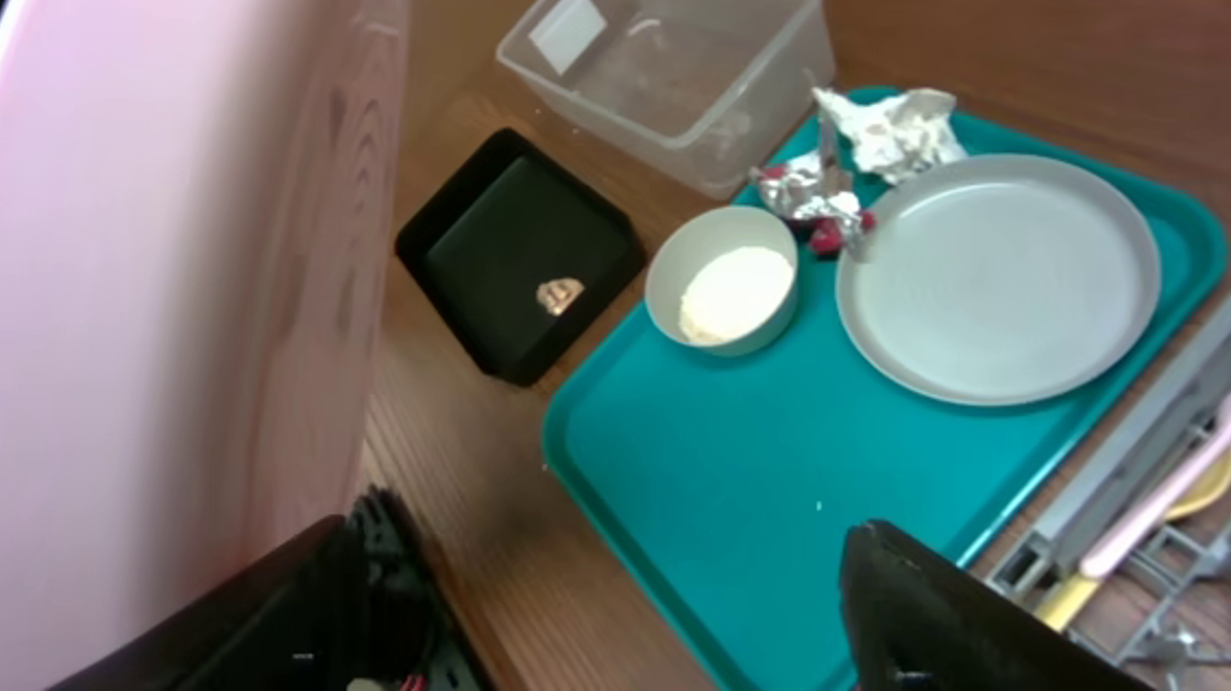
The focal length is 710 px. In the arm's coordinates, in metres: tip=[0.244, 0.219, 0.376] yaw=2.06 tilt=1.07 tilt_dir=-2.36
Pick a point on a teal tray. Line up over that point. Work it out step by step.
Teal tray: at (722, 458)
Where the gripper would land: below the picture
Offset right in the picture ≈ -0.108 m
Offset up in the picture ≈ 0.155 m
Picture right, in the arm's axes = (cos(yaw), sin(yaw)) = (cos(2.06), sin(2.06)) = (-0.470, 0.883)
Picture up, in the arm's axes = (-sin(yaw), cos(yaw)) = (-0.883, -0.470)
Move = offset right × picture right + offset up × picture up = -0.108 × (-0.470, 0.883) + 0.155 × (-0.883, -0.470) = (-0.086, -0.168) m
Goal = tip + move = (0.244, 0.219) + (-0.086, -0.168) = (0.158, 0.051) m
Length of the move = √((-0.086)² + (-0.168)²) = 0.189 m
Already lined up (within 0.02 m)? 0.189 ≥ 0.02, so no
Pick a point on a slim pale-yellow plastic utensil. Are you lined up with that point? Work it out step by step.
Slim pale-yellow plastic utensil: at (1066, 602)
Where the gripper would land: below the picture
Offset right in the picture ≈ 0.074 m
Offset up in the picture ≈ 0.040 m
Picture right, in the arm's axes = (cos(yaw), sin(yaw)) = (cos(2.06), sin(2.06)) = (-0.470, 0.883)
Picture up, in the arm's axes = (-sin(yaw), cos(yaw)) = (-0.883, -0.470)
Move = offset right × picture right + offset up × picture up = 0.074 × (-0.470, 0.883) + 0.040 × (-0.883, -0.470) = (-0.070, 0.047) m
Goal = tip + move = (0.244, 0.219) + (-0.070, 0.047) = (0.174, 0.266) m
Length of the move = √((-0.070)² + 0.047²) = 0.084 m
Lined up (within 0.02 m)? 0.084 ≥ 0.02, so no
